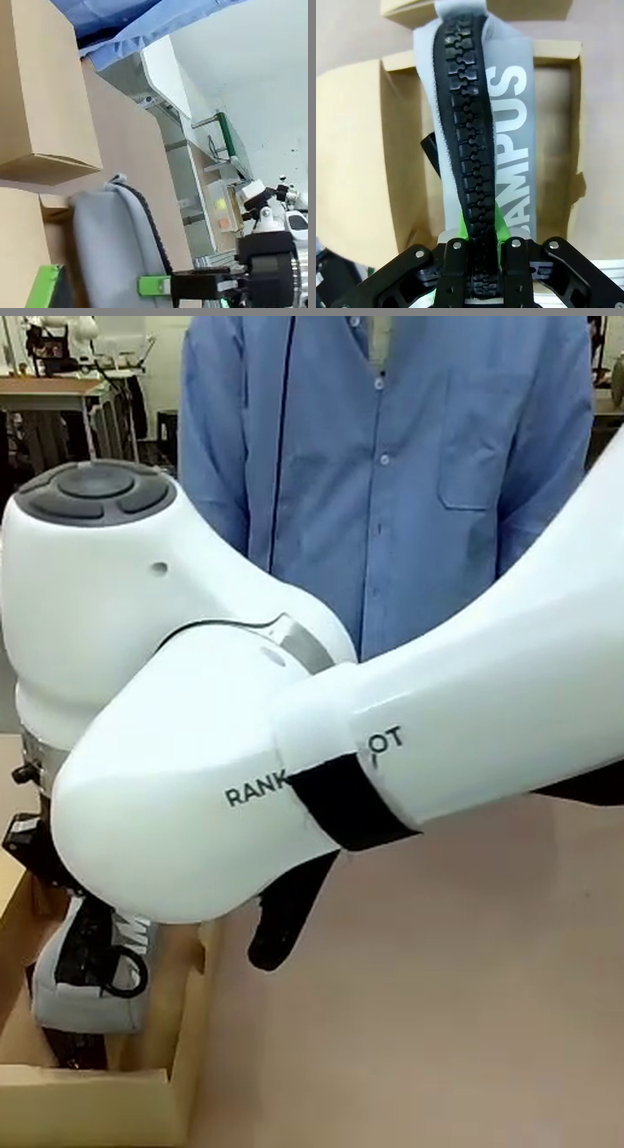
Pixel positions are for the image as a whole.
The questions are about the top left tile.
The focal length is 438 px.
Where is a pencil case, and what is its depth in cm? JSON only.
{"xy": [115, 270], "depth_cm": 49.3}
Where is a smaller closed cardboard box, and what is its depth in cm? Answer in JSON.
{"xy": [23, 82], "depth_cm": 47.3}
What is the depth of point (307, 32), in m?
3.277
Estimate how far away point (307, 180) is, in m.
3.539
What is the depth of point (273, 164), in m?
3.645
